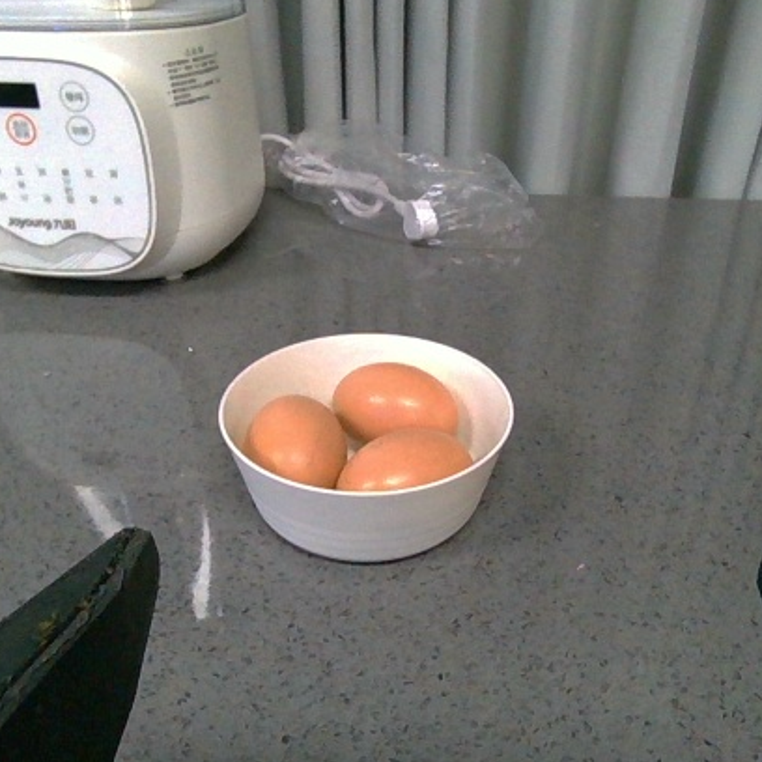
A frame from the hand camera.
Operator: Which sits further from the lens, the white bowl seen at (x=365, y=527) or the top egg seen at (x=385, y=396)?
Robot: The top egg is deeper.
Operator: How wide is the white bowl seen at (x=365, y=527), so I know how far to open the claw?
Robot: About 4.3 inches.
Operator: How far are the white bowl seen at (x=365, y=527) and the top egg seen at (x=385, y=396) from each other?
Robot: My estimate is 2.9 inches.
